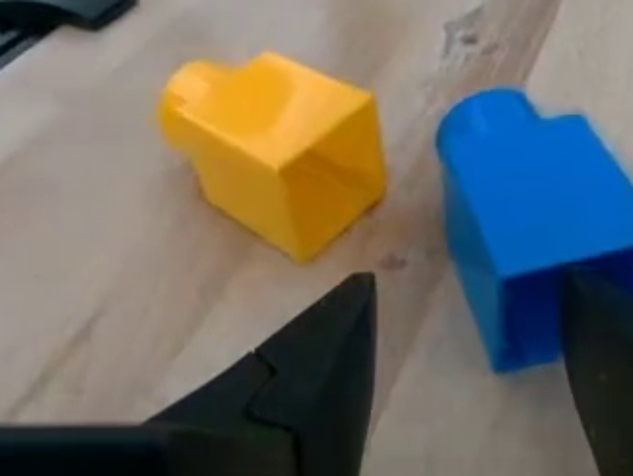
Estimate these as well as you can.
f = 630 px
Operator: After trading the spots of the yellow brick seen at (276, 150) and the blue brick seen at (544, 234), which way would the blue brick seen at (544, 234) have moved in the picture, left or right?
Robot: Left.
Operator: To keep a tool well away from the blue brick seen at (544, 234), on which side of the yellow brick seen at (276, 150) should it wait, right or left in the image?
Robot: Left.
